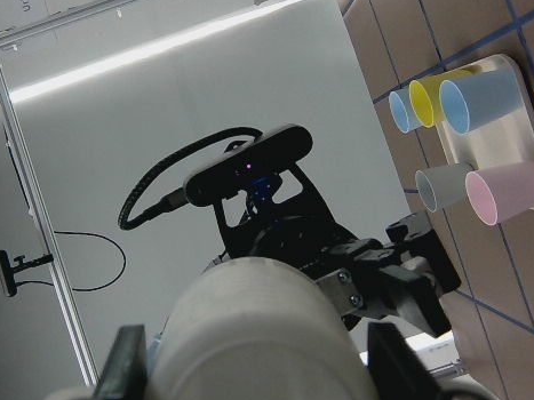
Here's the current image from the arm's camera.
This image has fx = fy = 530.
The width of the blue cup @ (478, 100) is 7cm.
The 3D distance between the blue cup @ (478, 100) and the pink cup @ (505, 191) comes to 12cm.
